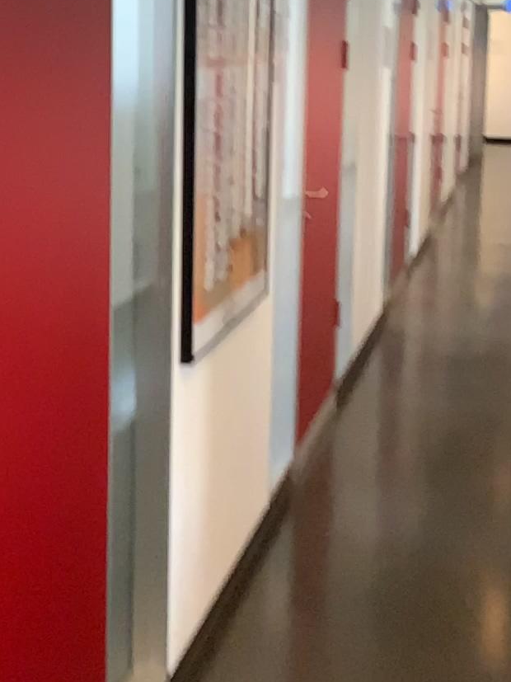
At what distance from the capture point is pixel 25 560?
2.36 meters

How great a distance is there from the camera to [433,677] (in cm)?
344

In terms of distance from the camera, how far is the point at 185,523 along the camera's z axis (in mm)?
3457

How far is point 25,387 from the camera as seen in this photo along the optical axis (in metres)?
2.28

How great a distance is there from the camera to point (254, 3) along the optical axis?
12.3 ft

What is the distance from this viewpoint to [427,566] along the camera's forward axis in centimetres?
413

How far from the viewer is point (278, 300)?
4.58 meters

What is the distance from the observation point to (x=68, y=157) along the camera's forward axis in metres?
2.38
